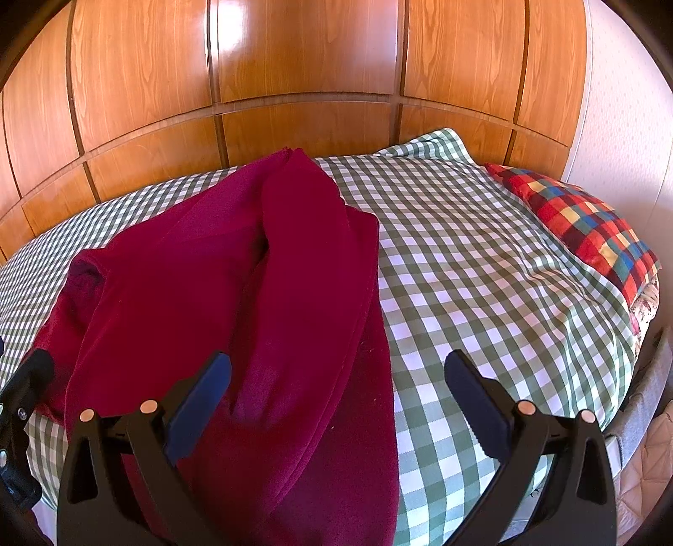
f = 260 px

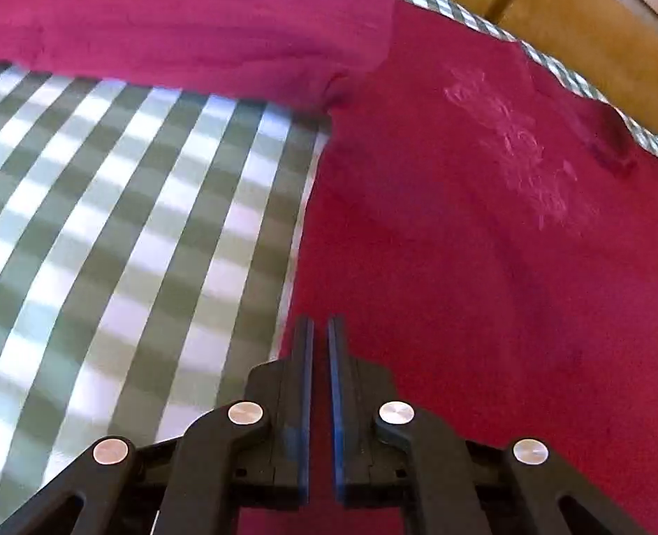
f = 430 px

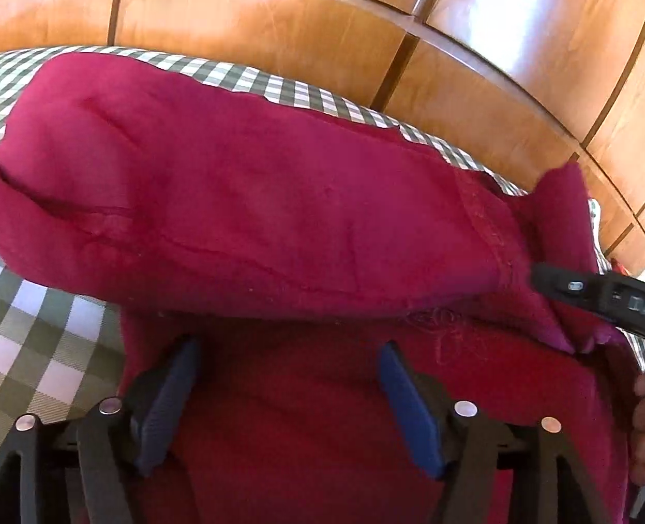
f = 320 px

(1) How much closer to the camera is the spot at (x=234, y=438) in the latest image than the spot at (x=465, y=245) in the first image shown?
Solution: 233mm
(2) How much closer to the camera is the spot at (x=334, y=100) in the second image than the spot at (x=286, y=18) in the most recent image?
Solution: 104mm
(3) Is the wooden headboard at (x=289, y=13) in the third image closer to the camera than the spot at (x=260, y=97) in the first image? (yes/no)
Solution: Yes
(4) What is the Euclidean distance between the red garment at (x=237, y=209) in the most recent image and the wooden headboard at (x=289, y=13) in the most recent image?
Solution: 352mm
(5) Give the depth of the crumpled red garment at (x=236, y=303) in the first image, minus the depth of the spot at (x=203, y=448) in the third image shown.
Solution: 126mm
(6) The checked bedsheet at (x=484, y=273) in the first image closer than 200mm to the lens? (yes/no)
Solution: No
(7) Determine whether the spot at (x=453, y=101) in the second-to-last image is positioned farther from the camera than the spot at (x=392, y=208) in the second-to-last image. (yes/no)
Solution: Yes
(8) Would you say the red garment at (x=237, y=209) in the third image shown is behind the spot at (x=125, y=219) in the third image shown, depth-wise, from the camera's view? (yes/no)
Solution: Yes
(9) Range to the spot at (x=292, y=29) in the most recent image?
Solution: 322mm
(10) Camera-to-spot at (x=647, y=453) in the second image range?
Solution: 168mm
